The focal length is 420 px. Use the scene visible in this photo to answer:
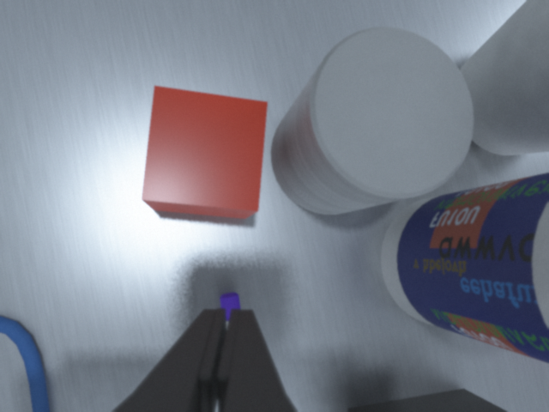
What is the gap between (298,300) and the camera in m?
0.17

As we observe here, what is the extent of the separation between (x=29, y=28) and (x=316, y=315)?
16.2cm

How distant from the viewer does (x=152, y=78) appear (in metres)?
0.17

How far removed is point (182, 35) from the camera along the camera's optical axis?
0.18 meters

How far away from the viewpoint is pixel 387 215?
18.6 centimetres

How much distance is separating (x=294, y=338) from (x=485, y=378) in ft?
0.29

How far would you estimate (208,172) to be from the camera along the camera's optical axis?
0.447 ft

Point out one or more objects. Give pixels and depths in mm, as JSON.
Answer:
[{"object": "cube", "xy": [204, 154], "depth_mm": 137}, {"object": "cylinder", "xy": [374, 124], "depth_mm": 119}]

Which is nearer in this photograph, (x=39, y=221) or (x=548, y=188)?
(x=548, y=188)

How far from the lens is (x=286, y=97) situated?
0.18 meters

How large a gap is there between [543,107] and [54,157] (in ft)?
0.59

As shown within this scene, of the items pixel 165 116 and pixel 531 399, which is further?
pixel 531 399

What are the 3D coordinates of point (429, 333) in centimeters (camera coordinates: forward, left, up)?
(18.4, -6.7, -5.5)

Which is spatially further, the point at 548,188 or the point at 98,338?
the point at 98,338

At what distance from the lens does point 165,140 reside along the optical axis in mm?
135

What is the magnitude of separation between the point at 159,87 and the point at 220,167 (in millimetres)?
32

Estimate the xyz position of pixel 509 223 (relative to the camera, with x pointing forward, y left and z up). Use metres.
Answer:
(0.112, -0.062, -0.005)

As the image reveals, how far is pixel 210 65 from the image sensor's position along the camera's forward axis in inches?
7.00
